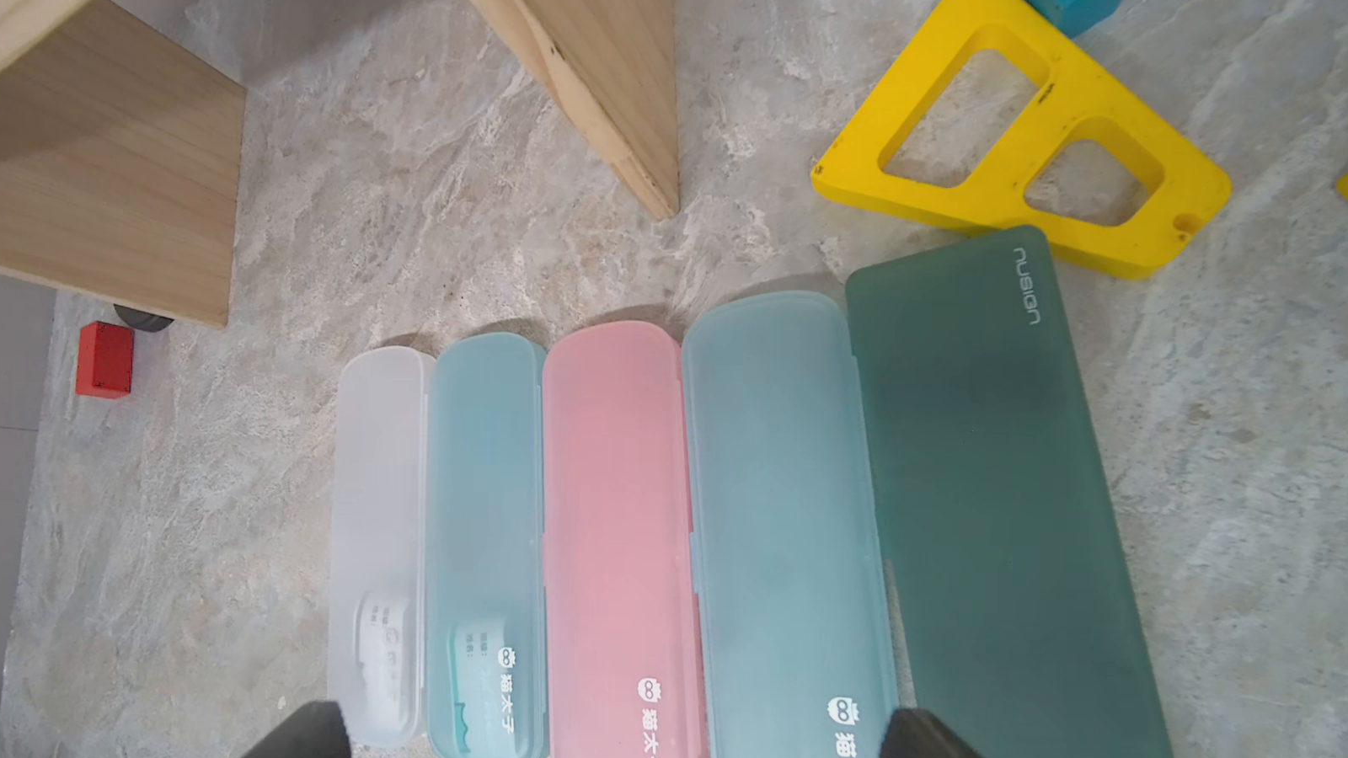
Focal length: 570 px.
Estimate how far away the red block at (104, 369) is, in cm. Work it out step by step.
Physical span ≈ 6.3 cm
Endpoints: (102, 397), (108, 323)
Span in pixels = sqrt((108 - 102)^2 + (397 - 323)^2) = 74 px
Distance from the camera = focal length * physical span / span in pixels = 570 * 6.3 / 74 = 48.5 cm
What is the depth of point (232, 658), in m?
0.41
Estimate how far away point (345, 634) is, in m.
0.36
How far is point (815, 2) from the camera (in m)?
0.28
